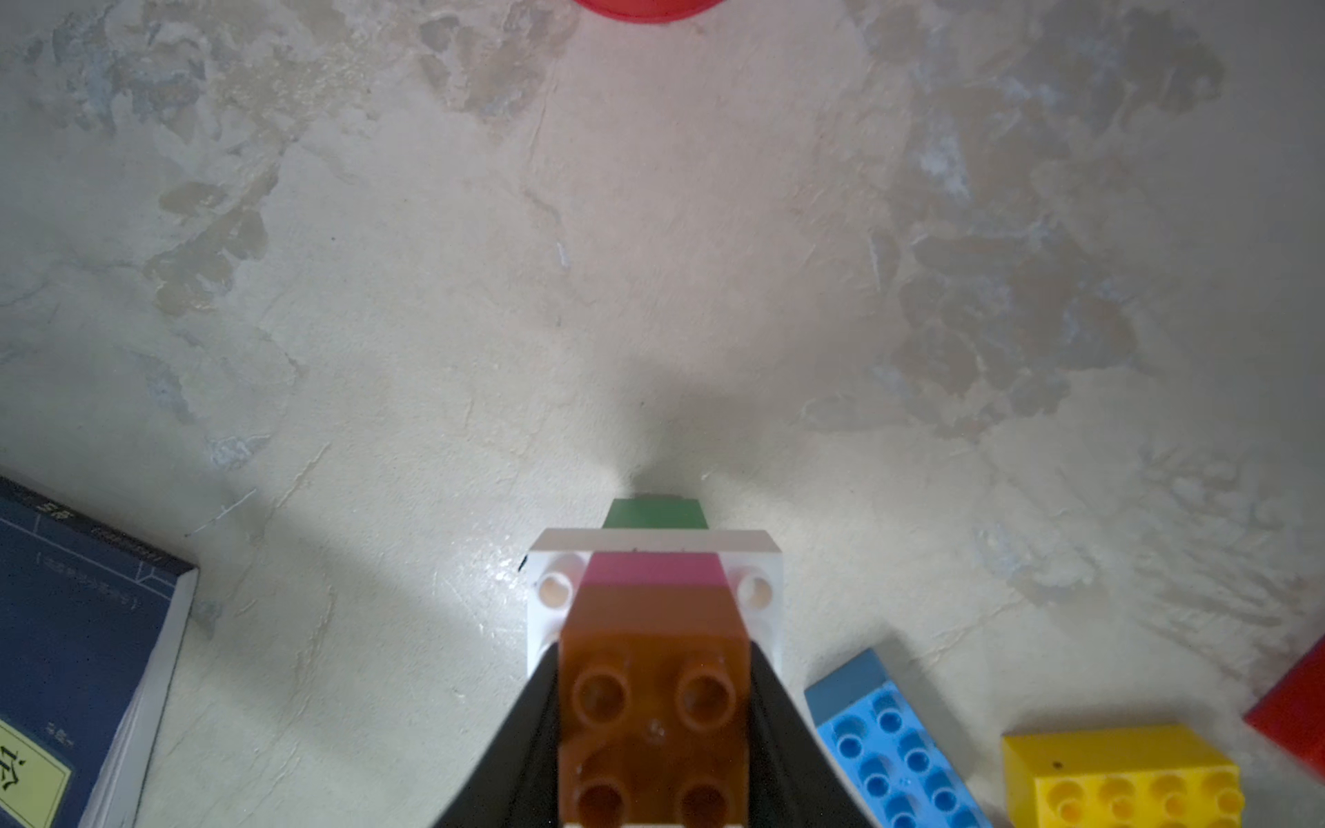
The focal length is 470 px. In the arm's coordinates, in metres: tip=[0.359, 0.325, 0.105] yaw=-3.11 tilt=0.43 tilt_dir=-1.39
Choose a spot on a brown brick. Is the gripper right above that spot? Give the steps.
Brown brick: pixel (653, 709)
Spot straight below the gripper: (657, 675)
Error right in the picture ≈ 0.000 m
Error up in the picture ≈ 0.001 m
Picture right, in the arm's axes = (cos(yaw), sin(yaw)) = (cos(-3.11), sin(-3.11)) = (-1.000, -0.032)
Picture up, in the arm's axes = (-sin(yaw), cos(yaw)) = (0.032, -1.000)
Move = error right × picture right + error up × picture up = 0.000 × (-1.000, -0.032) + 0.001 × (0.032, -1.000) = (0.000, -0.001) m
Target = tip + move = (0.359, 0.325) + (0.000, -0.001) = (0.359, 0.324) m
Distance to move = √(0.000² + (-0.001)²) = 0.001 m
Lined up (within 0.02 m)? 0.001 < 0.02, so yes
